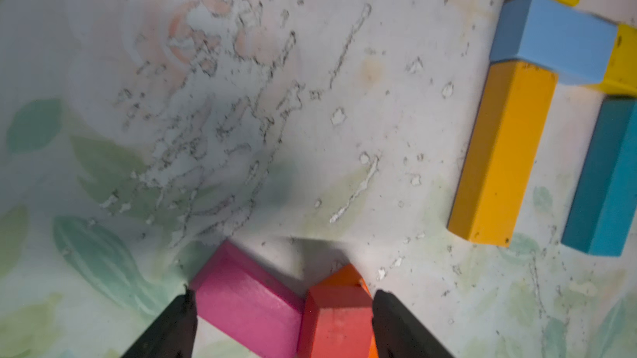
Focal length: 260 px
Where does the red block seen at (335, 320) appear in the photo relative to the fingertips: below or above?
In the photo, the red block seen at (335, 320) is below the fingertips.
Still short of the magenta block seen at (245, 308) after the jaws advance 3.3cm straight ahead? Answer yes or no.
No.
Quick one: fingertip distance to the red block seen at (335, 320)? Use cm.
Around 3.8cm to the red block seen at (335, 320).
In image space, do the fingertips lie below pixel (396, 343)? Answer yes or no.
No.
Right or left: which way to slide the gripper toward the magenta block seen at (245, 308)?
Going by the photo, left.
